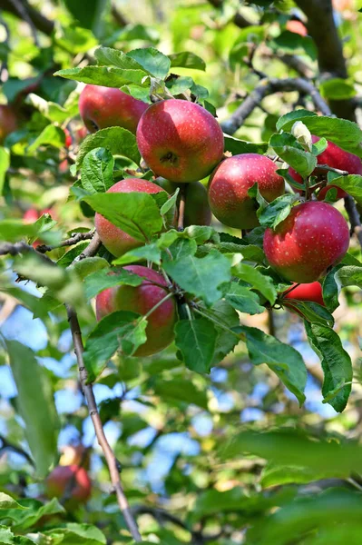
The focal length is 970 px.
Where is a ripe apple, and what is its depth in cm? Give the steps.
Location: (142, 307)
Edges: (123, 267), (171, 341)
Span in pixels = sqrt((171 - 123)^2 + (341 - 267)^2) = 88 px
Physical span: about 7.6 cm
Distance from the camera = focal length * physical span / span in pixels = 970 * 7.6 / 88 = 83.8 cm
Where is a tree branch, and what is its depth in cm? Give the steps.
Location: (98, 426)
Edges: (65, 306), (136, 540)
Span in pixels = sqrt((136 - 65)^2 + (540 - 306)^2) = 245 px
Physical span: about 18.9 cm
Distance from the camera = focal length * physical span / span in pixels = 970 * 18.9 / 245 = 74.8 cm
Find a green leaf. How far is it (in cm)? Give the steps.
Location: (34, 404)
Edges: (16, 341), (47, 471)
Span in pixels = sqrt((47 - 16)^2 + (471 - 341)^2) = 134 px
Physical span: about 9.0 cm
Distance from the camera = focal length * physical span / span in pixels = 970 * 9.0 / 134 = 65.1 cm
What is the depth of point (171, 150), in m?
0.913
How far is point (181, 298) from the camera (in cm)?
84.4
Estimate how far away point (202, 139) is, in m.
0.913
